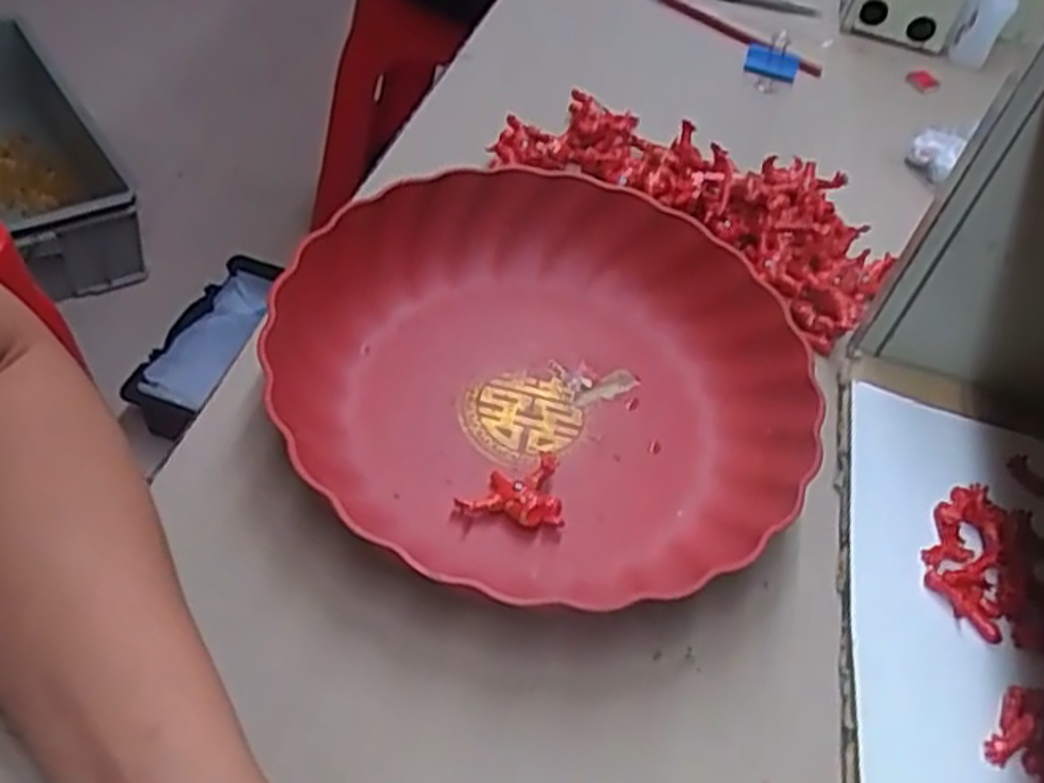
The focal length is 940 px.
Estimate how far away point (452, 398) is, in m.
0.42
